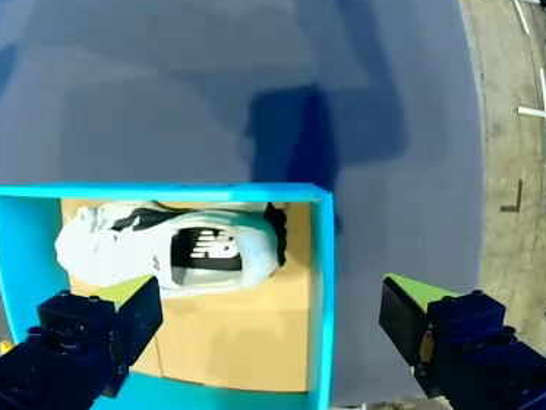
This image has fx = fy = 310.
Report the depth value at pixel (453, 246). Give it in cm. ~35.9 centimeters
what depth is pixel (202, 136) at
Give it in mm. ~363 millimeters
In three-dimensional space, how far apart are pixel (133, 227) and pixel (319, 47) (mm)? ~301 millimeters
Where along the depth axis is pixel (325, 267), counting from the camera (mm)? ~226 millimeters
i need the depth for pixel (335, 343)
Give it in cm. ~38.0 centimeters
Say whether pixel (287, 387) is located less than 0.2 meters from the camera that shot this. no
